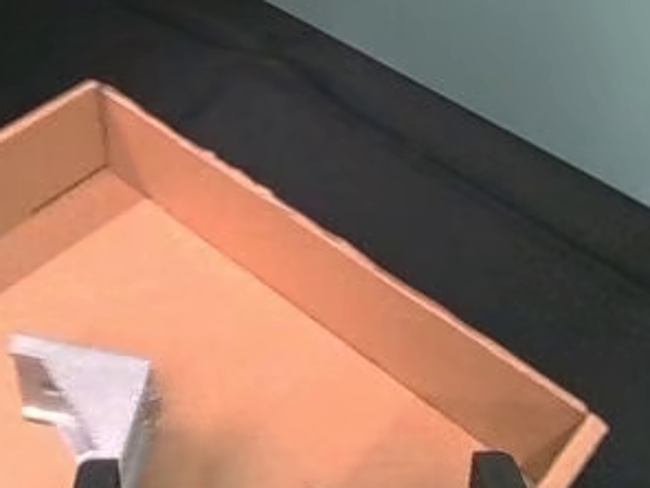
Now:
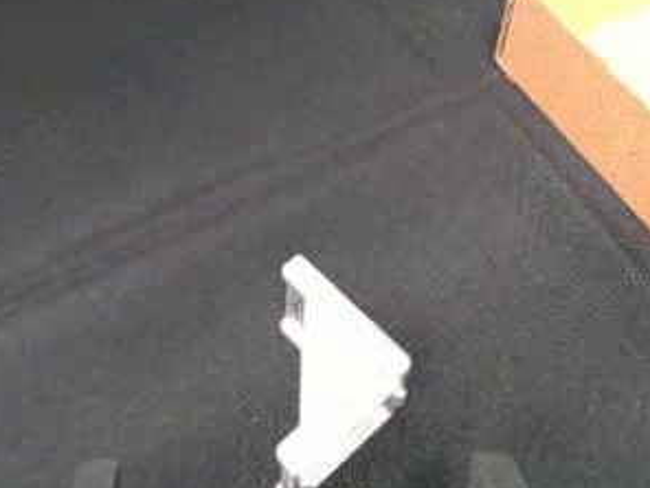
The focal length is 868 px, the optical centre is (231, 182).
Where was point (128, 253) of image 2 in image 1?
out of view
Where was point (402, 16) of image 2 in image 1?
out of view
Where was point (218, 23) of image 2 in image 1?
out of view
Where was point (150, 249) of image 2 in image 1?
out of view
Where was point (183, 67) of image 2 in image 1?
out of view
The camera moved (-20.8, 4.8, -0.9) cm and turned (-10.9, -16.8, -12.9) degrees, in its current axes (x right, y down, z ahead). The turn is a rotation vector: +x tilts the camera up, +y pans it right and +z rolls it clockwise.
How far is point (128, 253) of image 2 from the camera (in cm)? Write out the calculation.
In image 1: out of view, so can't triangulate
Estimated depth ≈ 26.2 cm
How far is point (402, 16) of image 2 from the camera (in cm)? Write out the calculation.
In image 1: out of view, so can't triangulate
Estimated depth ≈ 31.2 cm
